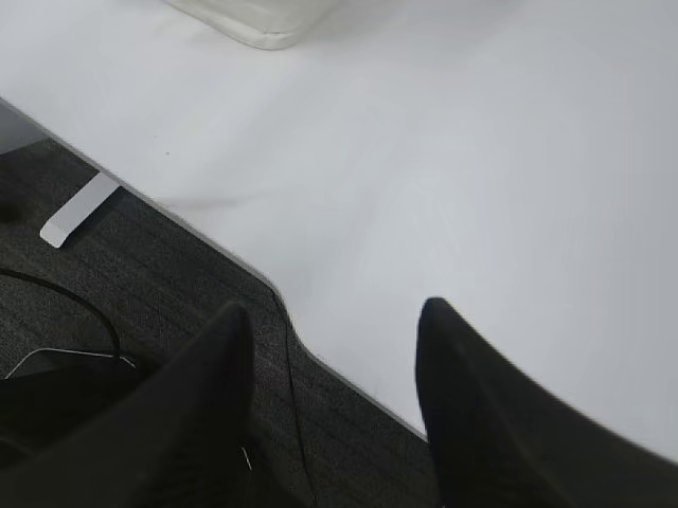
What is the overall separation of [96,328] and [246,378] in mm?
1063

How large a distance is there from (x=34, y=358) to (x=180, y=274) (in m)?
0.31

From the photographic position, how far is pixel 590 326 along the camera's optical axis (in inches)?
11.86

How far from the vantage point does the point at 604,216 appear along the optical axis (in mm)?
330

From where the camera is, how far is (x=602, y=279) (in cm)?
31.2

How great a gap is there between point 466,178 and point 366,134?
0.08m

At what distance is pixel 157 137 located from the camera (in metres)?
0.36

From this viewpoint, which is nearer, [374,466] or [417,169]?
[417,169]

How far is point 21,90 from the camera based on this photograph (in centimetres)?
38.7

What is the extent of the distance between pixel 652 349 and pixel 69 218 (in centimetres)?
115.2

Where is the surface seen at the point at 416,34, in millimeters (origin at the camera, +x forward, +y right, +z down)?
(404, 59, -155)

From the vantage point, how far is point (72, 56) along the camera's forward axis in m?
0.40

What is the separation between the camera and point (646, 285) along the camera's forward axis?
310 mm

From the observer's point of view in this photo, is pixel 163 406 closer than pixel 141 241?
Yes

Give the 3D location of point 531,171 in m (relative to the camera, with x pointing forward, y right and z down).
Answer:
(0.347, 0.126, -0.042)

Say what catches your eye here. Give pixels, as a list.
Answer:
- cable (65,291)

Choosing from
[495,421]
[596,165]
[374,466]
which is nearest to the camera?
[495,421]

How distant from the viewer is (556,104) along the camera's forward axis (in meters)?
0.37
